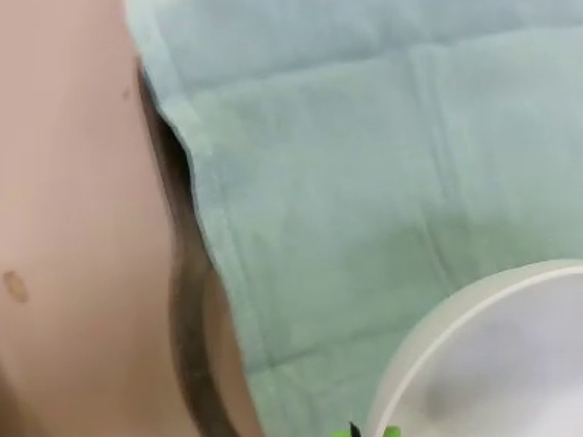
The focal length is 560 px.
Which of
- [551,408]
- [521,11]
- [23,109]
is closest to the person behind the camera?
[551,408]

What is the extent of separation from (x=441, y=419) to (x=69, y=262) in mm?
165

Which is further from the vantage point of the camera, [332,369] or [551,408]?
[332,369]

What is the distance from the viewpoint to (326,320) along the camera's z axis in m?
0.214

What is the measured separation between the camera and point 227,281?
8.18 inches

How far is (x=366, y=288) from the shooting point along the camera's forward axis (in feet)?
0.698

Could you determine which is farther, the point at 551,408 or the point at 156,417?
the point at 156,417

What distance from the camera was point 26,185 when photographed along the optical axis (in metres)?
0.226

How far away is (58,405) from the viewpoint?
9.36 inches

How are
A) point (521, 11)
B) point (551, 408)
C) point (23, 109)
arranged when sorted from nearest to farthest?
point (551, 408) < point (521, 11) < point (23, 109)

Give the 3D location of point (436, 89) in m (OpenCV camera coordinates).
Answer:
(0.055, -0.050, 0.204)

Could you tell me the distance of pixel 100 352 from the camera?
23.3 cm

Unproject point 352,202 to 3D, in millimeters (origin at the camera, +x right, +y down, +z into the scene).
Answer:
(23, -6, 209)

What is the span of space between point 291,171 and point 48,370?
0.146 metres

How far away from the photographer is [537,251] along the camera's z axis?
0.208 meters

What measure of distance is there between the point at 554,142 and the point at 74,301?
21.4cm

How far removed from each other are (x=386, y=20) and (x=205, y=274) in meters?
0.115

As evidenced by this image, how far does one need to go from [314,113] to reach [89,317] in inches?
5.11

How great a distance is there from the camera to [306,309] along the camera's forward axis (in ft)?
0.698

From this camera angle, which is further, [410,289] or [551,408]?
[410,289]

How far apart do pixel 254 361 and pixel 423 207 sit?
8.9 cm

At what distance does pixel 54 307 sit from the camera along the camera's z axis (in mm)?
232

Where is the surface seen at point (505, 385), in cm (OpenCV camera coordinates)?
(6.5, 5.1, 15.5)
